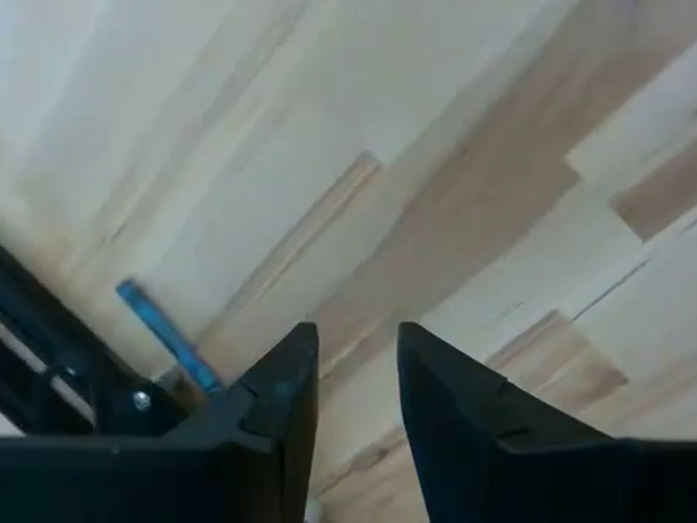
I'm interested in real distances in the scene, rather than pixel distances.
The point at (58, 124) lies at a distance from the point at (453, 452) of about 9.0 in.
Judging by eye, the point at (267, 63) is 7.4 in from the camera.
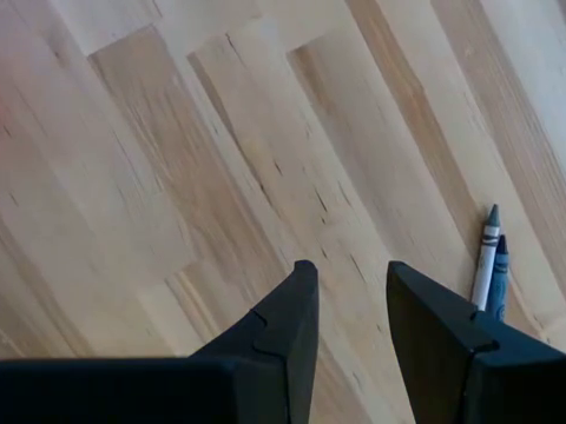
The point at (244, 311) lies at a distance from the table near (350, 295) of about 2.4 in.
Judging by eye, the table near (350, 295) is 8.7 in from the camera.
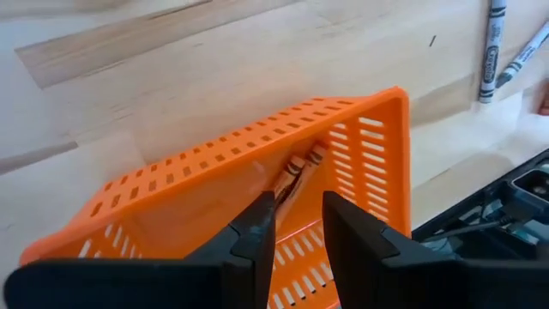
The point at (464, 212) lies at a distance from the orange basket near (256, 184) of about 9.4 in.
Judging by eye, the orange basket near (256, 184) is 6.9 in from the camera.
